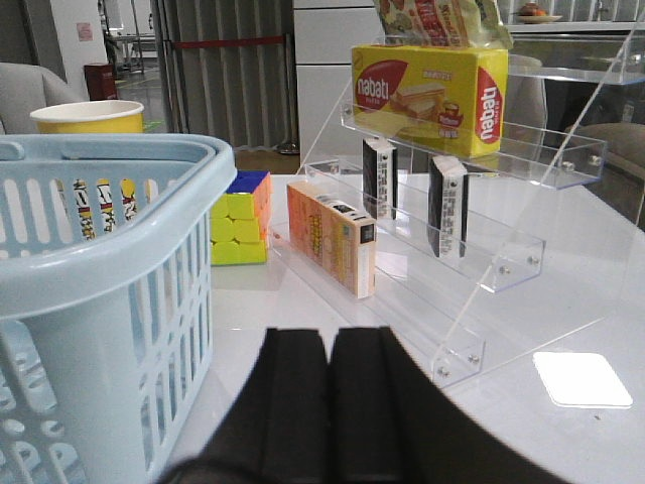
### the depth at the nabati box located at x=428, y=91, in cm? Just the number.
47.2

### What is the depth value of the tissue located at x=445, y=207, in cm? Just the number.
40.4

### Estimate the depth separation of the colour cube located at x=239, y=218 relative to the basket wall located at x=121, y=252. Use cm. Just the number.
35.5

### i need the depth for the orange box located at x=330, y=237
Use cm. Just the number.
51.7

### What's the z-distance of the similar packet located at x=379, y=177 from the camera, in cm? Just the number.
48.6

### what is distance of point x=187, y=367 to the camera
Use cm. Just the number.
34.0

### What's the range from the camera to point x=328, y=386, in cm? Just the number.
9.2

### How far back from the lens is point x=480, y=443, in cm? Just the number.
7.4

